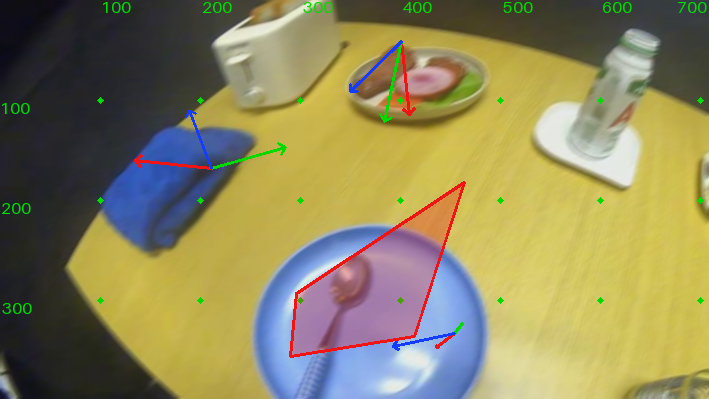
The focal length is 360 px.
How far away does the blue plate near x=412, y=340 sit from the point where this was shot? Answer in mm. Looks like 275 millimetres.
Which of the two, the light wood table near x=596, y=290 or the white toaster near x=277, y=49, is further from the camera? The white toaster, I'd say.
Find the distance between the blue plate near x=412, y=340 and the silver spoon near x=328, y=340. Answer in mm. It's about 72 millimetres.
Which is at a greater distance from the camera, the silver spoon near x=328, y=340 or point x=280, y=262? point x=280, y=262
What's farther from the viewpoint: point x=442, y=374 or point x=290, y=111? Point x=290, y=111, by depth.
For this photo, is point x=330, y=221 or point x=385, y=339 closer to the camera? Point x=385, y=339 is closer.
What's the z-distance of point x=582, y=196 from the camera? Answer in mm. It's roughly 344 millimetres from the lens.
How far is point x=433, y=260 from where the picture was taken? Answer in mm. The camera is 306 millimetres from point x=433, y=260.
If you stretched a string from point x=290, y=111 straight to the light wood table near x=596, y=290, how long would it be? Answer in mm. Best guess: 506 millimetres.
